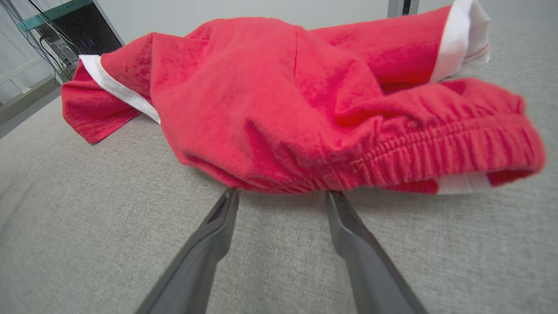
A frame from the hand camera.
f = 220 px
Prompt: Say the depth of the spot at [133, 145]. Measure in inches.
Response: 7.5in from the camera.

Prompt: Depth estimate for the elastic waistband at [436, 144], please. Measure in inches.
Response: Estimated at 2.8in.

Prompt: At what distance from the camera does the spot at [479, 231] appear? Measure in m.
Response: About 0.089m.

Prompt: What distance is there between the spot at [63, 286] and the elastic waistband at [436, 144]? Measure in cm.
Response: My estimate is 21.4cm.

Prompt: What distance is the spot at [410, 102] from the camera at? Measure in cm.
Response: That's 7.3cm.

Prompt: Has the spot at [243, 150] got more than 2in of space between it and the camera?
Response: Yep.

